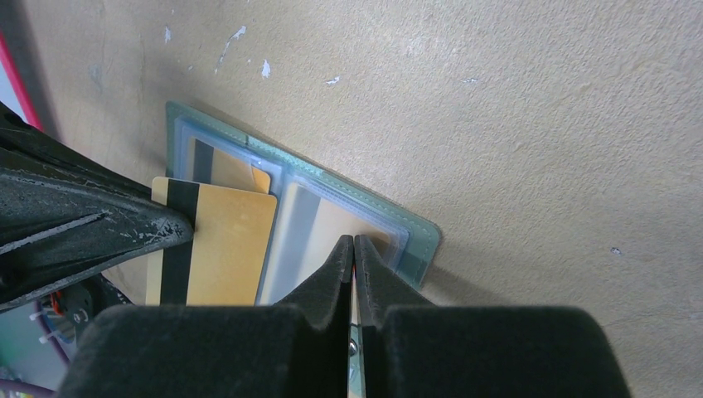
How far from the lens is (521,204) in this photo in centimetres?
12.3

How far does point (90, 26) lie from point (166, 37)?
2.94 inches

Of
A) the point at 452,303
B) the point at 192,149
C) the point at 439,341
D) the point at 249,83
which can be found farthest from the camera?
the point at 192,149

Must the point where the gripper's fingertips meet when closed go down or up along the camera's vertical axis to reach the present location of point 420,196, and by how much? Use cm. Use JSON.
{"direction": "up", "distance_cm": 1.9}

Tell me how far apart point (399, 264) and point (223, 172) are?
0.102 metres

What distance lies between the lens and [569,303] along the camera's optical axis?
12.4 cm

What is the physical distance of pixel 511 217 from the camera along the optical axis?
0.412 feet

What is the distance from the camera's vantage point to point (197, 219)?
167 mm

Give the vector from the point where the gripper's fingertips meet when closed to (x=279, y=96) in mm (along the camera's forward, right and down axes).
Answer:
(12, -34, -64)

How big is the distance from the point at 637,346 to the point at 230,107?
193mm

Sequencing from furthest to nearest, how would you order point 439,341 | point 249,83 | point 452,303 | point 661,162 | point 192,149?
point 192,149, point 249,83, point 452,303, point 661,162, point 439,341

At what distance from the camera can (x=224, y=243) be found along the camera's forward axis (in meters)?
0.174

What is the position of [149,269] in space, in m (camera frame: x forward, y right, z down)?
(0.173, -0.101, 0.031)

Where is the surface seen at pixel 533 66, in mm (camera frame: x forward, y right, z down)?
(110, 54, -43)

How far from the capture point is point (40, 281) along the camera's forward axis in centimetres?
14.9

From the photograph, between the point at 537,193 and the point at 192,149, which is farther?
the point at 192,149

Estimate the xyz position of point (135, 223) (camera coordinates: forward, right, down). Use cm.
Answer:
(15.4, -9.6, 0.8)

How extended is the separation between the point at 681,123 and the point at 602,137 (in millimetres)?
18

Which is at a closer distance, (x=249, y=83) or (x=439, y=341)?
(x=439, y=341)

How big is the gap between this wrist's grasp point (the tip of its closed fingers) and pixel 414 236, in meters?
0.025

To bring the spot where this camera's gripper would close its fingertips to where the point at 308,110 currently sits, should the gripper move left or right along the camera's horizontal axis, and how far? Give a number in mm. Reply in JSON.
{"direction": "left", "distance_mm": 20}

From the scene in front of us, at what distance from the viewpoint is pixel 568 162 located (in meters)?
0.112

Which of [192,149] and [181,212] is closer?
[181,212]

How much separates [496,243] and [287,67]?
11.3 centimetres

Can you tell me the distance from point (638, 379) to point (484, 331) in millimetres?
129

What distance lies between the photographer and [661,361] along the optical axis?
11.4 cm

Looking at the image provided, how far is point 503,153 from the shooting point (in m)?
0.121
